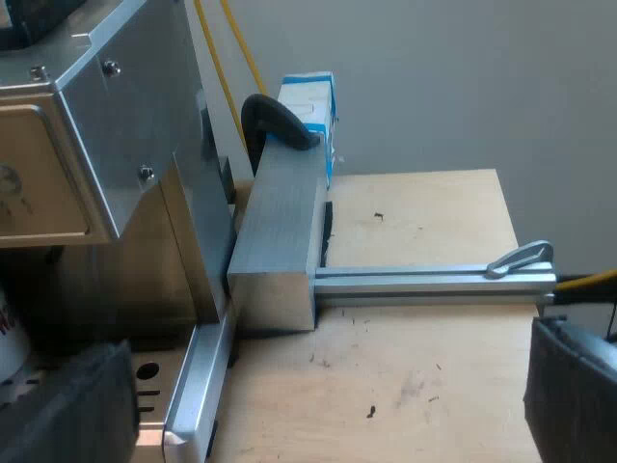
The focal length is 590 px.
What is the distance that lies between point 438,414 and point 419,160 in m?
1.047

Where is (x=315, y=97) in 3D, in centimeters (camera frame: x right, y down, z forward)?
(-0.2, -21.7, 88.7)

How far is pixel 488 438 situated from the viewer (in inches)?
19.01

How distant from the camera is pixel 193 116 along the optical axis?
49.8cm

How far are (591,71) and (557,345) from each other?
140.5 centimetres

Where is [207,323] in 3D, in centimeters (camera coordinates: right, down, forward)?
(-10.1, 7.6, 54.7)

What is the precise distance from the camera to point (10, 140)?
327 millimetres

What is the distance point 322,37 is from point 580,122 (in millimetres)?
631

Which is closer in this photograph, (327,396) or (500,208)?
(327,396)

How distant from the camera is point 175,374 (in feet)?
1.626

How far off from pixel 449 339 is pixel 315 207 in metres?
0.202

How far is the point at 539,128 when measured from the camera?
1.403 meters

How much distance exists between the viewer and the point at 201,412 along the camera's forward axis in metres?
0.471

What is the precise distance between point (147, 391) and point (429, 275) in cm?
29.9

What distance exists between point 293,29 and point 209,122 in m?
0.845

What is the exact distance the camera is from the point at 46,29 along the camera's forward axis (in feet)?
1.215

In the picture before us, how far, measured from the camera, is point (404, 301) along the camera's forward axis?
2.019 feet

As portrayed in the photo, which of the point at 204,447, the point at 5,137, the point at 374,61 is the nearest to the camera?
the point at 5,137

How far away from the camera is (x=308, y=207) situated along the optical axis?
0.641 m

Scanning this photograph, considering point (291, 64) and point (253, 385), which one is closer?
point (253, 385)

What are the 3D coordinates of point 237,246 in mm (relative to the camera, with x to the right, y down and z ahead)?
(-80, 4, 594)

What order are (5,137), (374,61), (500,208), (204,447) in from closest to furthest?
(5,137) < (204,447) < (500,208) < (374,61)

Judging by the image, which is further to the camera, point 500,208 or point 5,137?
point 500,208
